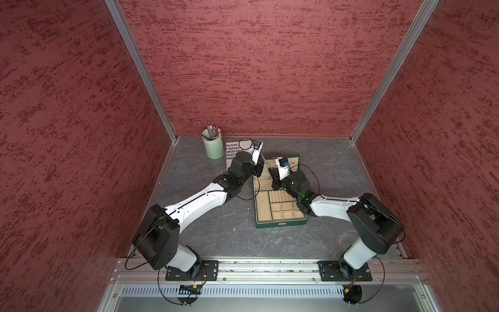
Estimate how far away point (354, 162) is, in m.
1.12
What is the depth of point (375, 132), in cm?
105.8
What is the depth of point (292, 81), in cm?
96.7
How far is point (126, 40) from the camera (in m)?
0.80
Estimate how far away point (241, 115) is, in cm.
113.8
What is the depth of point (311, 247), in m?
0.82
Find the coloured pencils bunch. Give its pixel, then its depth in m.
(213, 132), 1.063 m
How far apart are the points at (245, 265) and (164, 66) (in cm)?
97.8
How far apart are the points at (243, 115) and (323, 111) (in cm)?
47.8
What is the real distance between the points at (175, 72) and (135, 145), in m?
0.41
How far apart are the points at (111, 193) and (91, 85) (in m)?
0.40
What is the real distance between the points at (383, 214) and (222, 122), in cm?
94.8
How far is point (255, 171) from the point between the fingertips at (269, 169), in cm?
15.0
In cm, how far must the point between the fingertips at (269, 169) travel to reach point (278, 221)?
23.6
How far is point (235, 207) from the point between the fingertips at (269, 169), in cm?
26.0
